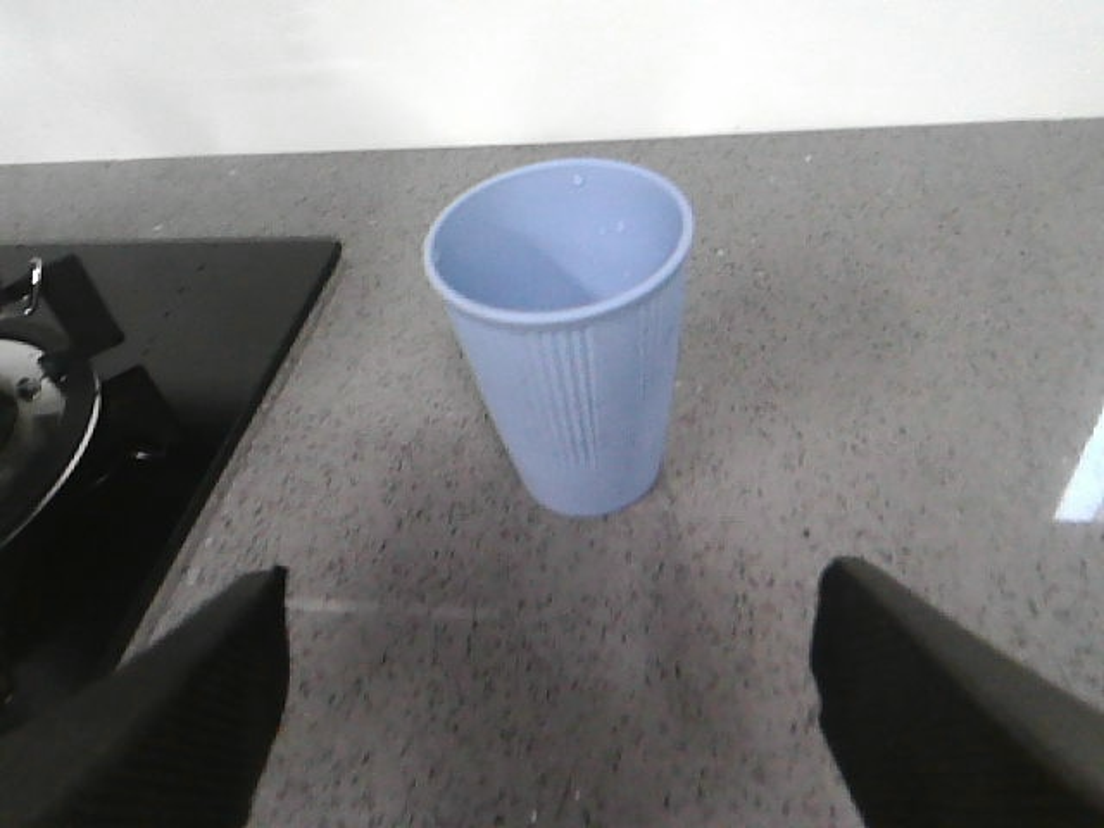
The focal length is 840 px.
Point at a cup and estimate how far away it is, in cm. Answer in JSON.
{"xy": [554, 263], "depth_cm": 29.8}
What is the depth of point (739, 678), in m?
0.260
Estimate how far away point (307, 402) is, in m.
0.373
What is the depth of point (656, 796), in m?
0.239
